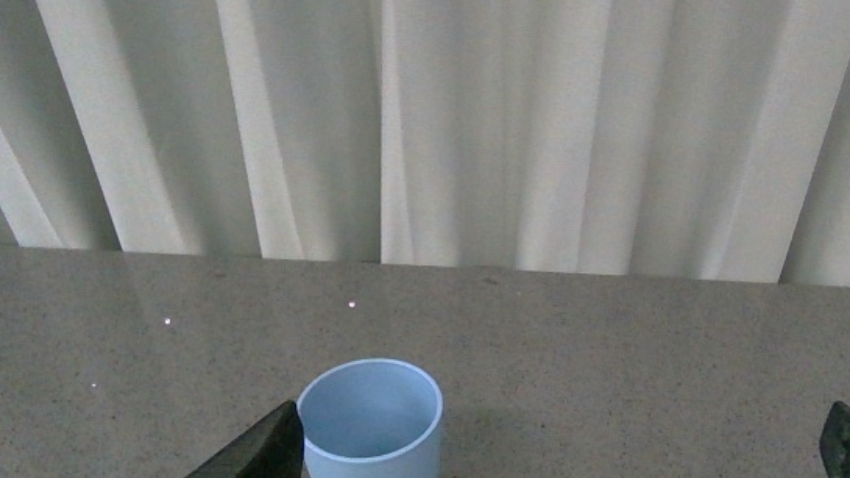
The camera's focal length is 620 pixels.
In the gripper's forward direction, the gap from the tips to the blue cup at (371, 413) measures 9 inches.
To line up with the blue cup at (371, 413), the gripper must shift left.
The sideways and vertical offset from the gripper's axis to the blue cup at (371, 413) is 3 inches to the left and 7 inches down.
